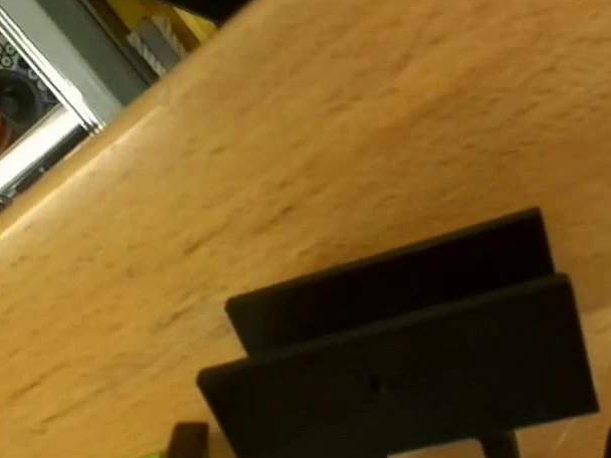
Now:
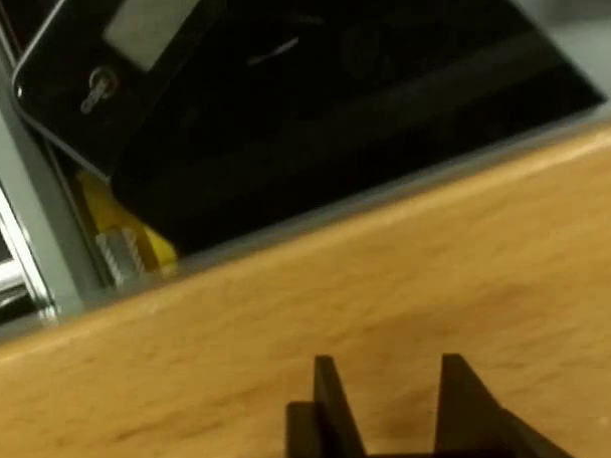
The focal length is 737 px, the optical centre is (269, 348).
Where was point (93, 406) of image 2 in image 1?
[148, 225]
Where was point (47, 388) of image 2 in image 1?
[94, 219]
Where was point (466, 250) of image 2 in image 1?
out of view
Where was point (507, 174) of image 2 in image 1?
out of view
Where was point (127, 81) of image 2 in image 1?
out of view
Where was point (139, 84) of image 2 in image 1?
out of view
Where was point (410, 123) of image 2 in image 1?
out of view
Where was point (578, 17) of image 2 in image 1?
out of view
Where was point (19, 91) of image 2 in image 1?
out of view
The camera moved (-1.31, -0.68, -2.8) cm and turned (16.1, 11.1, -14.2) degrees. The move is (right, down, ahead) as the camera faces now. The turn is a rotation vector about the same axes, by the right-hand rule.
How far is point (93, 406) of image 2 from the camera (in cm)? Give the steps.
In image 1: (148, 225)
Lens distortion: small
With the camera's turn undone = (148, 225) rotated by (-16.1, -11.1, 14.2) degrees = (8, 386)
Parallax in x = 8 - 93 = -85 px
Pixels from centre = 8 - 269 = -261 px
Depth = (focal length × move right - pixels from centre × move ahead) / parallax = (737 × (-1.31) - (-261) × (-2.8)) / (-85) = (-965.47 - 730.8) / (-85) = -1696.27 / (-85) = 20.0 cm
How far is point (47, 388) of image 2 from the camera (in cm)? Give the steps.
In image 1: (94, 219)
Lens distortion: small
With the camera's turn undone = (94, 219) rotated by (-16.1, -11.1, 14.2) degrees = (-47, 365)
Parallax in x = -47 - 47 = -94 px
Pixels from centre = -47 - 269 = -316 px
Depth = (focal length × move right - pixels from centre × move ahead) / parallax = (737 × (-1.31) - (-316) × (-2.8)) / (-94) = (-965.47 - 884.8) / (-94) = -1850.27 / (-94) = 19.7 cm
